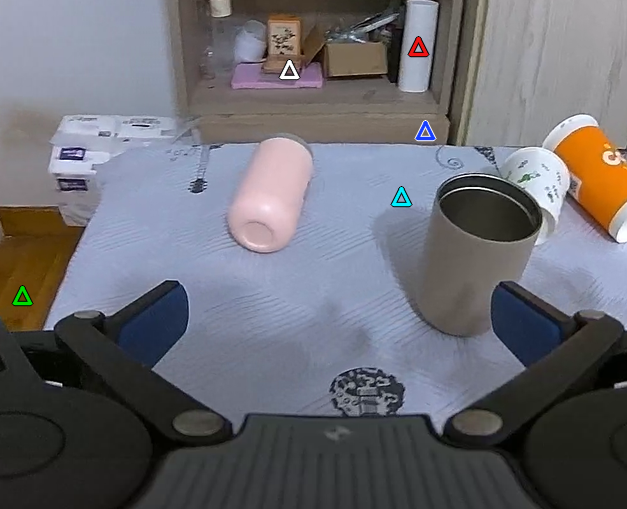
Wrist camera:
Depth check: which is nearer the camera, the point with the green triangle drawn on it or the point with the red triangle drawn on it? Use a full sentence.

Weighing the point with the green triangle drawn on it against the point with the red triangle drawn on it for camera distance, the nearer is the point with the red triangle drawn on it.

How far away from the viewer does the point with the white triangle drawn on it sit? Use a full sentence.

Measured from the camera, the point with the white triangle drawn on it is 82.4 cm away.

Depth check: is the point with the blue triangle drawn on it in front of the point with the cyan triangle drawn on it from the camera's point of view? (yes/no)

No

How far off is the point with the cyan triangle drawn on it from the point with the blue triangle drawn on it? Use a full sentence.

The distance separating the point with the blue triangle drawn on it and the point with the cyan triangle drawn on it is roughly 38.6 cm.

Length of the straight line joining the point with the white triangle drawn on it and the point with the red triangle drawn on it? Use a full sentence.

As the crow flies, the point with the white triangle drawn on it to the point with the red triangle drawn on it is 24.2 cm.

